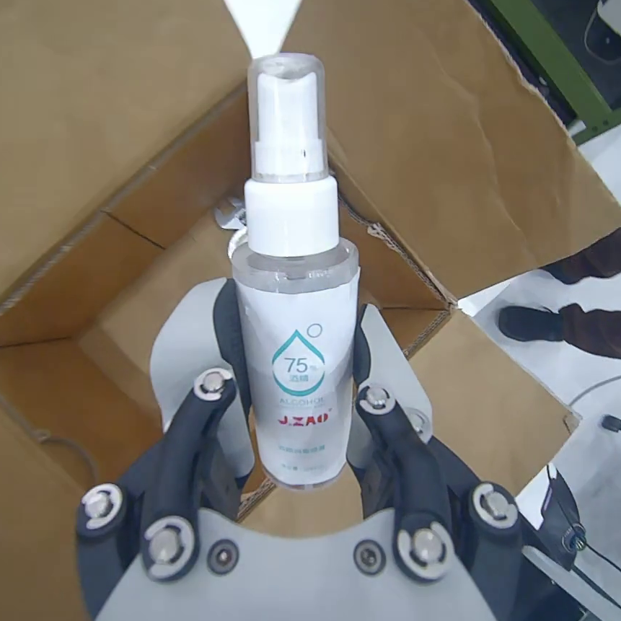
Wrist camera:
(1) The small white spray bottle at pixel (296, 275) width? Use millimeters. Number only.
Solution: 39
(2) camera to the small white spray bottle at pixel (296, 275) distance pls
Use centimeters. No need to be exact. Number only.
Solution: 10
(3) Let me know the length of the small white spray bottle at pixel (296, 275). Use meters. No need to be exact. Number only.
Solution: 0.14
